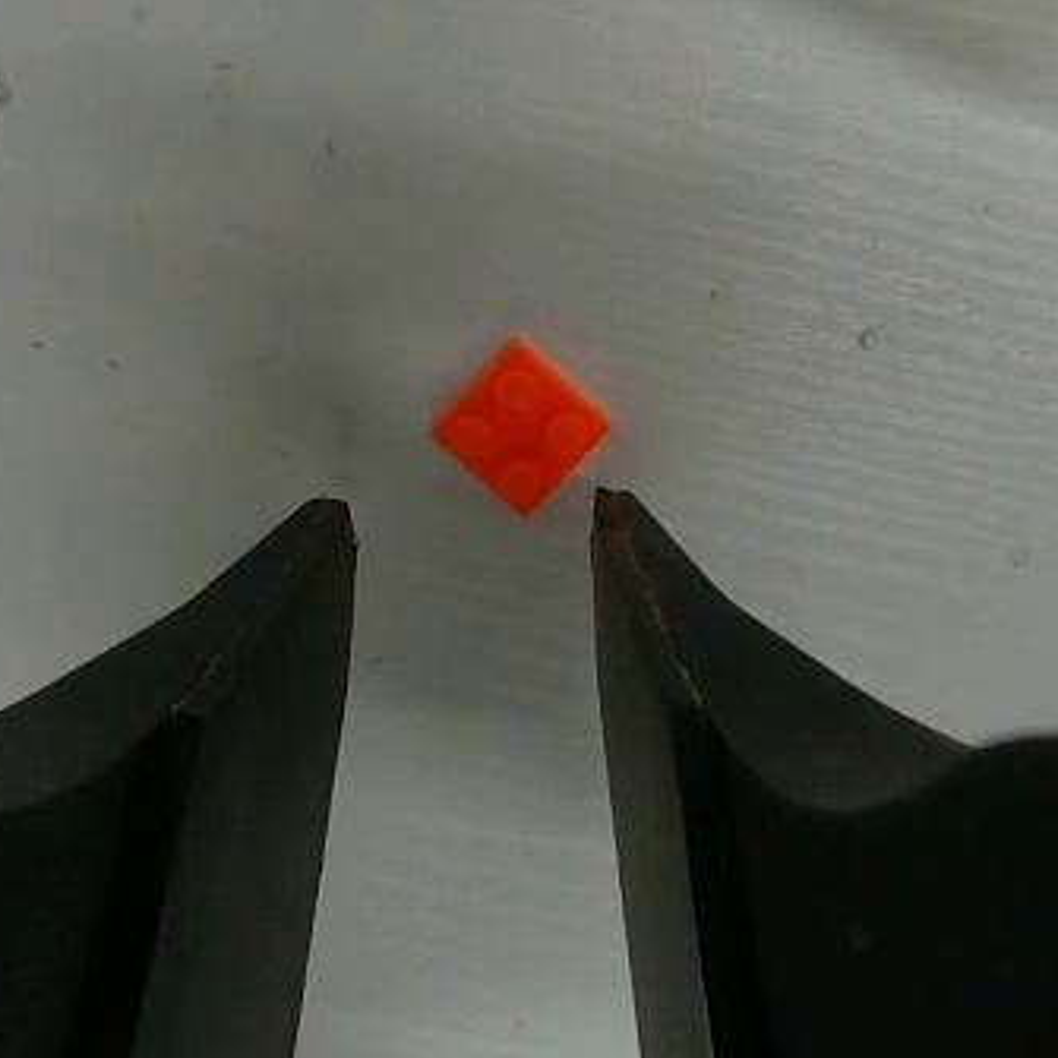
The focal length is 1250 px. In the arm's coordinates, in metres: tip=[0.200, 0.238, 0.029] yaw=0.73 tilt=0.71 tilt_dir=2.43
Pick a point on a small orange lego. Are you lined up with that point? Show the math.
Small orange lego: at (519, 427)
Where the gripper would land, going straight down: (479, 503)
Error right in the image ≈ 0.005 m
Error up in the image ≈ 0.010 m
Image right, in the arm's axes = (cos(yaw), sin(yaw)) = (cos(0.73), sin(0.73)) = (0.745, 0.667)
Image up, in the arm's axes = (-sin(yaw), cos(yaw)) = (-0.667, 0.745)
Move = error right × image right + error up × image up = 0.005 × (0.745, 0.667) + 0.010 × (-0.667, 0.745) = (-0.003, 0.011) m
New position = tip + move = (0.200, 0.238) + (-0.003, 0.011) = (0.197, 0.249) m
Length of the move = √((-0.003)² + 0.011²) = 0.011 m
Lined up (within 0.02 m)? 0.011 < 0.02, so yes
